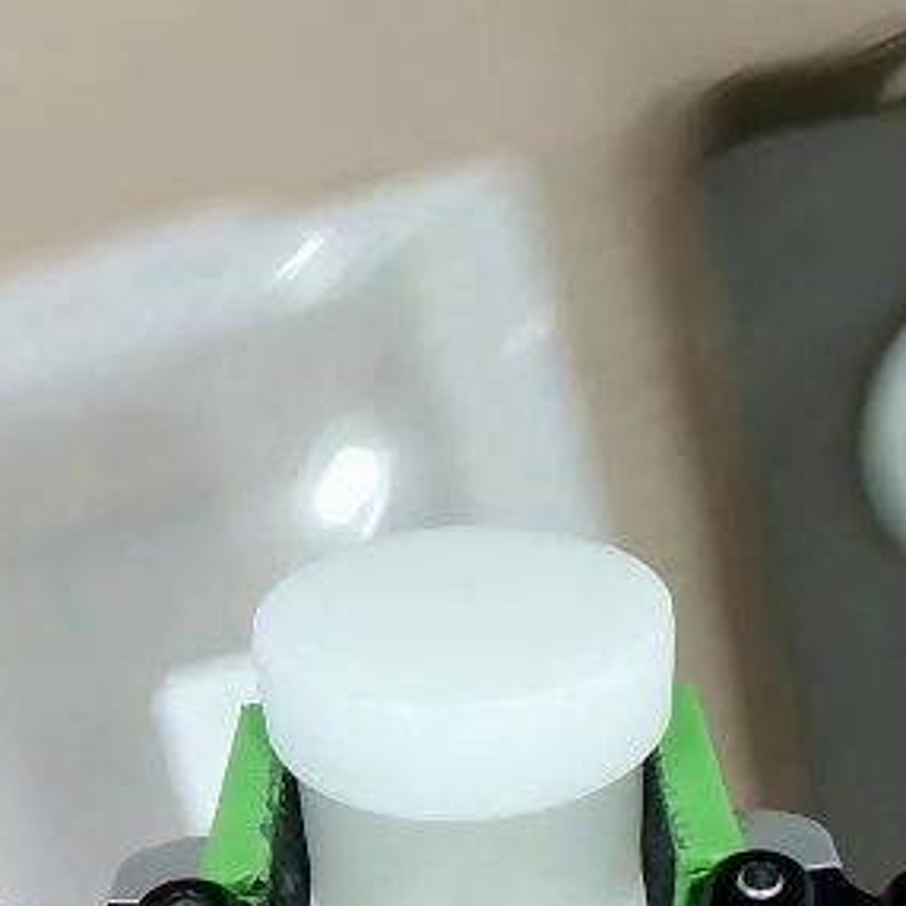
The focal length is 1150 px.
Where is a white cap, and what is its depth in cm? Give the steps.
Position in the image: (464, 669)
Opposite edges: (258, 674), (673, 674)
Apparent size = 673 - 258 = 415 px
Real size ~ 4.8 cm
Depth = focal length * real size / apparent size = 1150 * 4.8 / 415 = 13.3 cm
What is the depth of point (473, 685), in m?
0.121
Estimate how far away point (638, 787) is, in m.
0.131
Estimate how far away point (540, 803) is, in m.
0.121
